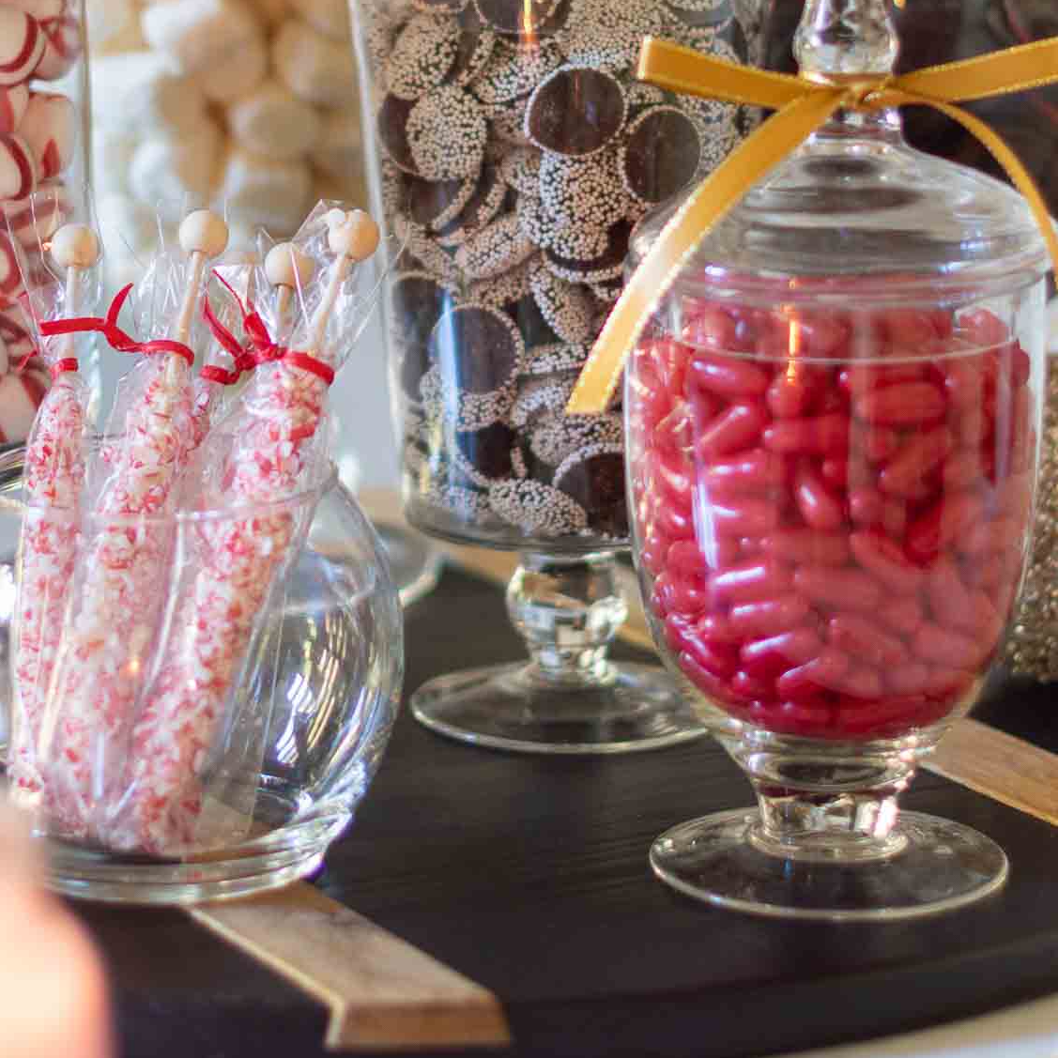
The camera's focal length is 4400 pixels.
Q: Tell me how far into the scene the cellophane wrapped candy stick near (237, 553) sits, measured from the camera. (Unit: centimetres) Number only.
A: 84.8
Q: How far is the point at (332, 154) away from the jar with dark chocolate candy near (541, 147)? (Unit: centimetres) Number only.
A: 16.7
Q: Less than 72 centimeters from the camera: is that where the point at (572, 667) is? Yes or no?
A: no
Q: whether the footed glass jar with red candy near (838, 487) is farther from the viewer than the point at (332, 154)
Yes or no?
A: no
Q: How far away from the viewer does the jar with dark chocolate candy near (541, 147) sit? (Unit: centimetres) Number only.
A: 92.3
